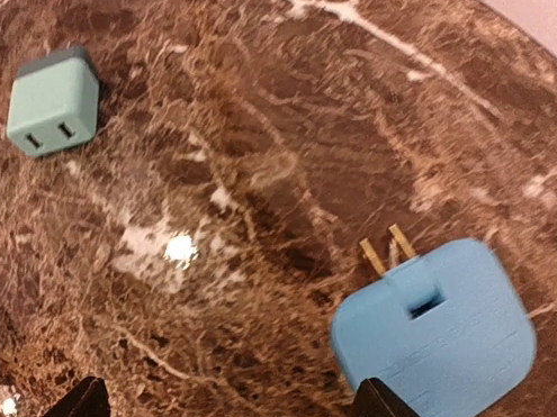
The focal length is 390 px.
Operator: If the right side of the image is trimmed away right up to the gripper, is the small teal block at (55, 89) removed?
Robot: no
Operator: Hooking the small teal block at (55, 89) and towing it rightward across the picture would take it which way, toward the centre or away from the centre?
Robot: toward the centre
